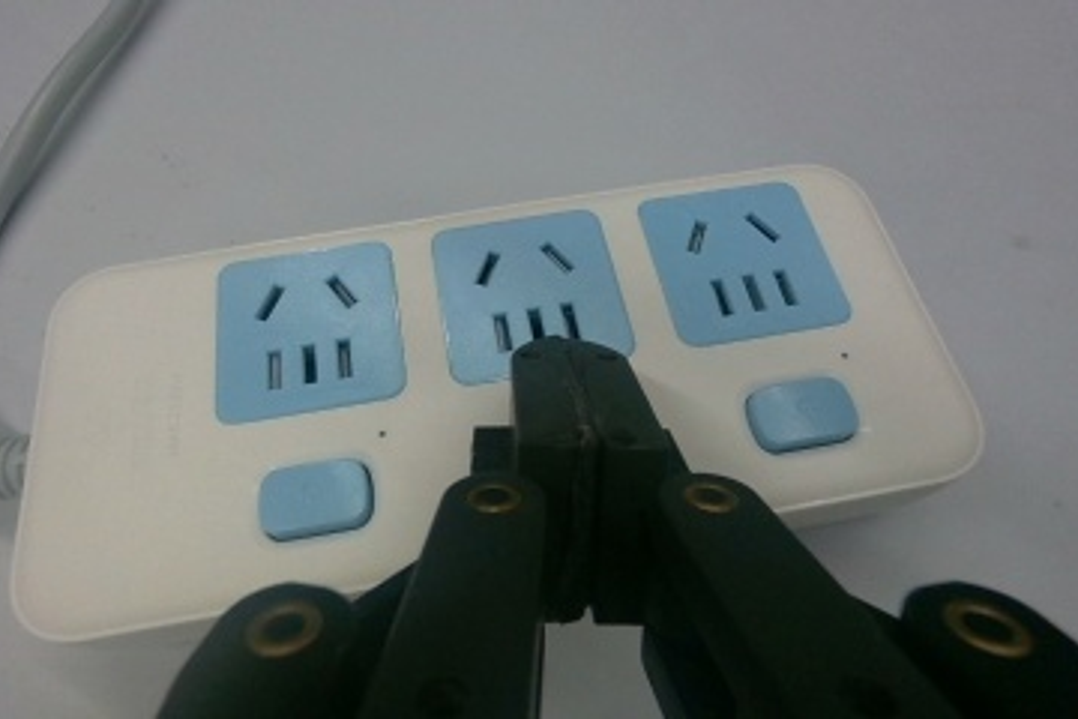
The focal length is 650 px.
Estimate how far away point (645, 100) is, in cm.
18.7
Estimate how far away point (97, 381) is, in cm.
11.8
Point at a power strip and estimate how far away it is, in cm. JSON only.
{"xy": [471, 390], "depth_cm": 11.5}
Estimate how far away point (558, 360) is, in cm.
9.2
